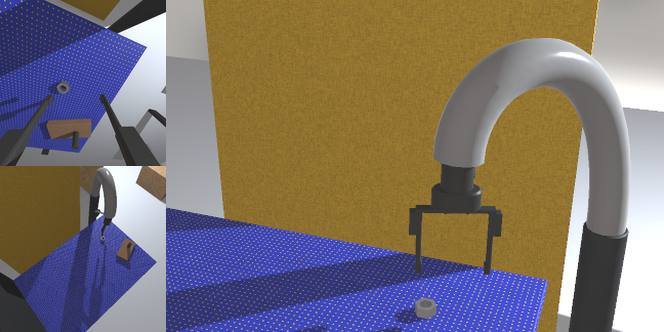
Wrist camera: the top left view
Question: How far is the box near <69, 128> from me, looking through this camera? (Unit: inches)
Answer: Around 10.7 in

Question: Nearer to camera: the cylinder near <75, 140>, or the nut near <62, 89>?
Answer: The nut

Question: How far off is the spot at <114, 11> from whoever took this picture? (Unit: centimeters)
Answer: Around 82.4 cm

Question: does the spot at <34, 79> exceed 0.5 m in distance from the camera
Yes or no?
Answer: No

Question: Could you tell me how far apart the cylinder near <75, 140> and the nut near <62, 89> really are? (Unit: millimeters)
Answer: Around 193 mm

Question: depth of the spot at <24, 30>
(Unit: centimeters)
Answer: Around 15.6 cm

